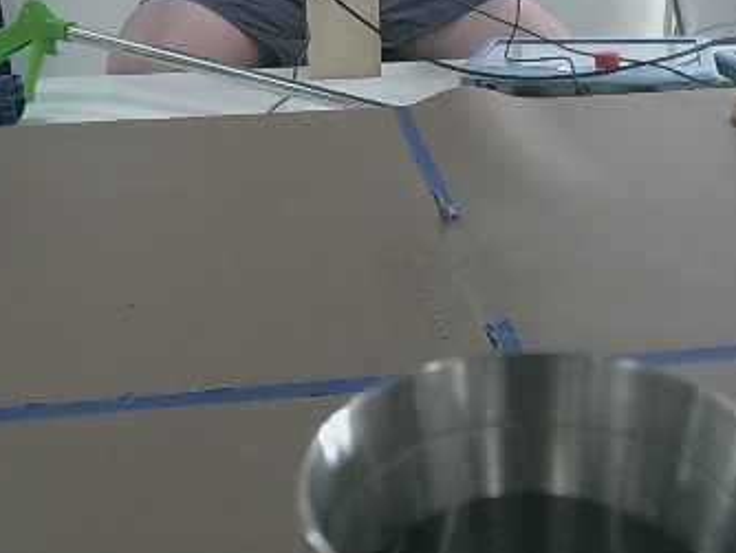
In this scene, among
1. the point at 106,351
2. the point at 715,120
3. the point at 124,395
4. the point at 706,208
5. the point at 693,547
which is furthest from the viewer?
the point at 715,120

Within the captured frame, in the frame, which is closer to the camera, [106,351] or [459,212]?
[106,351]

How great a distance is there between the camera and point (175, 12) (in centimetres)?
145.4

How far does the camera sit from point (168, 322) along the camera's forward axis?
0.416 metres

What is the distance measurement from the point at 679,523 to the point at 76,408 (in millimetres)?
210

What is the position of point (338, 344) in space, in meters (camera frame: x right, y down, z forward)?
(-0.011, 0.026, 0.389)

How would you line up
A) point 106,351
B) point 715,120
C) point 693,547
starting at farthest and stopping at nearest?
point 715,120 → point 106,351 → point 693,547

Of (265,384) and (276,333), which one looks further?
(276,333)

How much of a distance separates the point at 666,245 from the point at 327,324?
16.7cm

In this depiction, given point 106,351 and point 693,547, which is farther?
point 106,351

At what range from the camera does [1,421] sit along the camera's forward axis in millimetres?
350

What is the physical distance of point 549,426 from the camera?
24.9cm

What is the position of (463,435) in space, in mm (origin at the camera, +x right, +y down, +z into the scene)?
(23, 38, 249)

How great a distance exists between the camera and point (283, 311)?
1.376 ft

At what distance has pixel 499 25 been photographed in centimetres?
151.4

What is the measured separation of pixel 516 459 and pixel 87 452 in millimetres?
148

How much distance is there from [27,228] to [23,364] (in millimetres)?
156

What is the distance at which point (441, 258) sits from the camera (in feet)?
1.520

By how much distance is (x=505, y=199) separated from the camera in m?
0.533

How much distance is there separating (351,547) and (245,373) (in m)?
0.158

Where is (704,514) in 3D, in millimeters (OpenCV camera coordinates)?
(77, 55, 233)

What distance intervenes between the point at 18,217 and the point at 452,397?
360 mm

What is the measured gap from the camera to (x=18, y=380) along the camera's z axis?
37.7 cm
